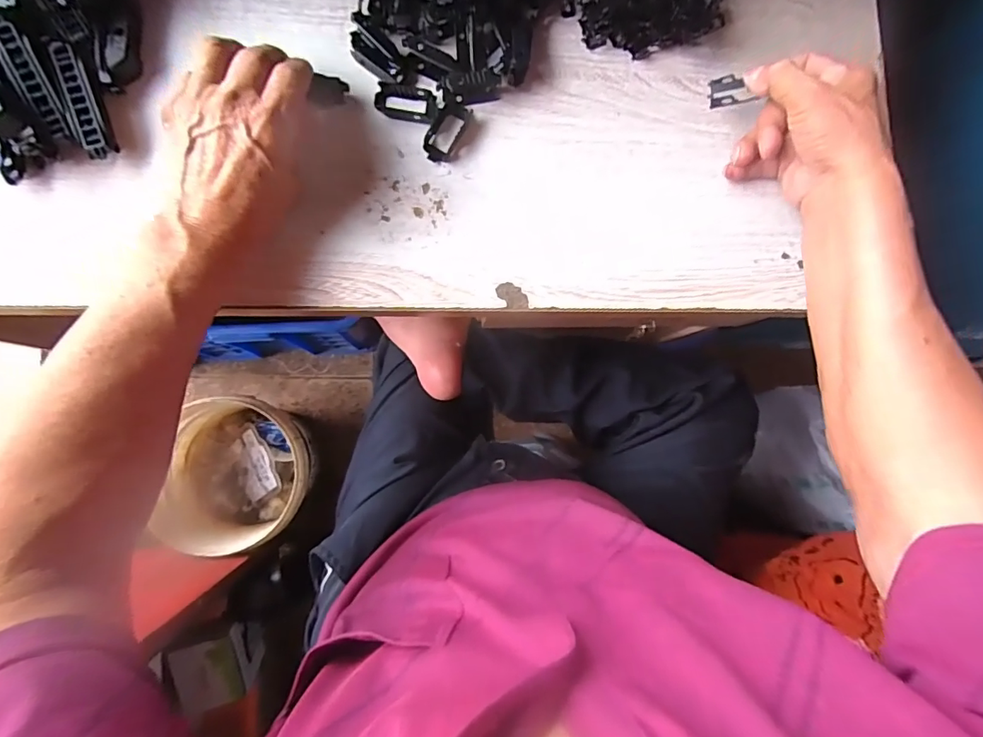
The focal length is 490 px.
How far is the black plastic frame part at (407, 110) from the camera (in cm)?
37.7
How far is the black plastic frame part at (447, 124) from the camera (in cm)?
38.1
